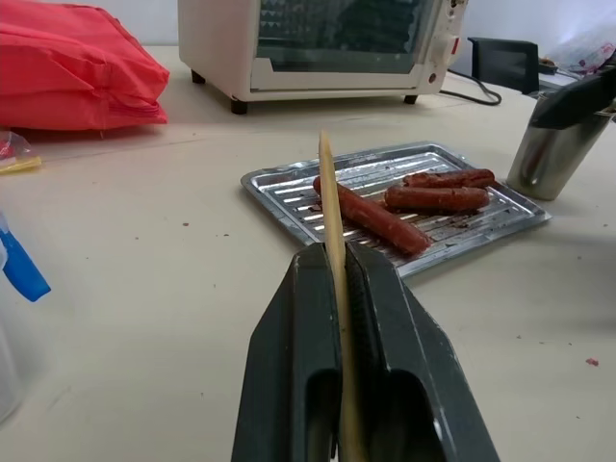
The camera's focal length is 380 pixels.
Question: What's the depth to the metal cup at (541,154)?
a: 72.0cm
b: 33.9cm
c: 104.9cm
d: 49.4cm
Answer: b

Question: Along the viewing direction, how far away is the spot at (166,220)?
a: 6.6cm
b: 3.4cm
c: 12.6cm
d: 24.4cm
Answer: d

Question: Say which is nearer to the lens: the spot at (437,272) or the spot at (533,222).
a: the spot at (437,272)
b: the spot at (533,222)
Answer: a

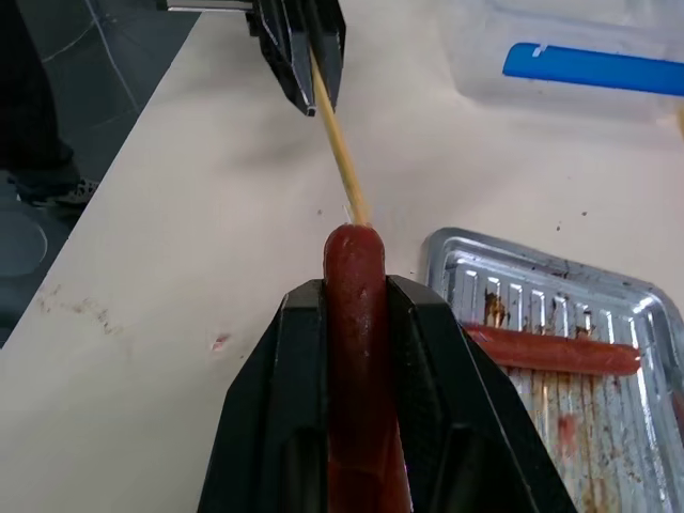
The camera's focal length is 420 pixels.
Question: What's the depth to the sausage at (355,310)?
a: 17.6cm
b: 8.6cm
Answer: b

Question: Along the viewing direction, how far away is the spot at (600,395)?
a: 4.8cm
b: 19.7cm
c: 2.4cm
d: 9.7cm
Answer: b

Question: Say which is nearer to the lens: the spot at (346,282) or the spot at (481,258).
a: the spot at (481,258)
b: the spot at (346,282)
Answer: b

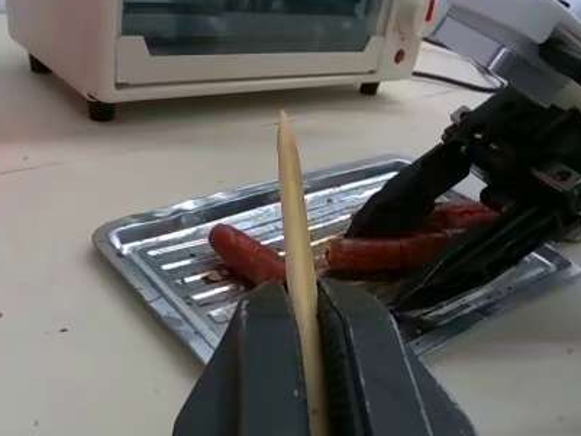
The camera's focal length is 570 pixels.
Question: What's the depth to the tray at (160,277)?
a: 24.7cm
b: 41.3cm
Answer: a

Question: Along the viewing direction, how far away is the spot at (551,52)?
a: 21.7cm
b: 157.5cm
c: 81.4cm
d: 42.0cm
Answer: a

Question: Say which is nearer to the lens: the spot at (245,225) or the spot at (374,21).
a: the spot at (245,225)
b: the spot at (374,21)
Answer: a

